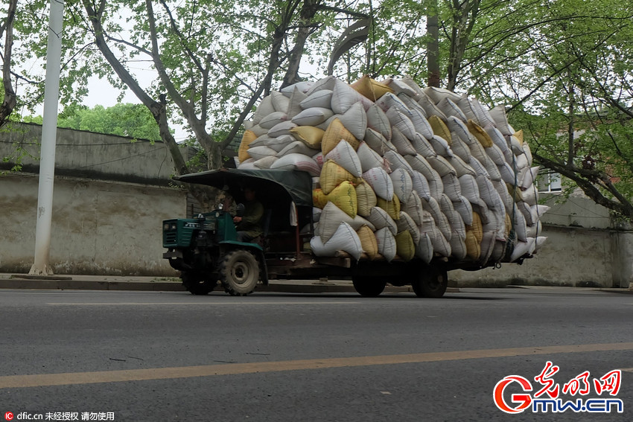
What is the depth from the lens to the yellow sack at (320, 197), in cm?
1151.6
